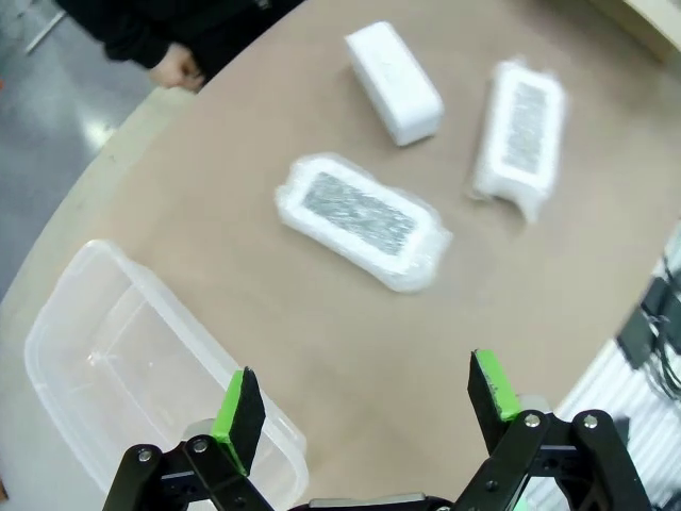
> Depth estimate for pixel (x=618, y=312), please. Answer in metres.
0.361 metres
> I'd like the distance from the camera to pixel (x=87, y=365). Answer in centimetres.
42.4 centimetres
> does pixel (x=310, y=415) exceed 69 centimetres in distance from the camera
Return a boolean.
False
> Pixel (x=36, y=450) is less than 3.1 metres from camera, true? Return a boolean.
True
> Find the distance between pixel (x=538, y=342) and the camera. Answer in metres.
0.372 metres
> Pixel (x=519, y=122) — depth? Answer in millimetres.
354 millimetres
